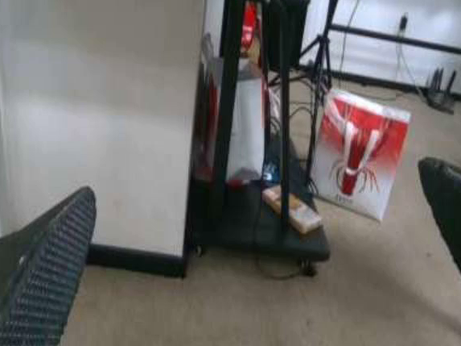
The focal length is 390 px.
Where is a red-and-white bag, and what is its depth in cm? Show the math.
Pixel: (363, 132)
Edges: (317, 143), (397, 165)
Size in the image = √((397 − 317)² + (165 − 143)²) = 83 px
Physical size ≈ 27.6 cm
Distance from the camera = focal length × physical size / size in the image = 390 × 27.6 / 83 = 129.7 cm
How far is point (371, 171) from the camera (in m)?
1.373
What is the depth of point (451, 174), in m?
0.103
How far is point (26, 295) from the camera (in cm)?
7.6
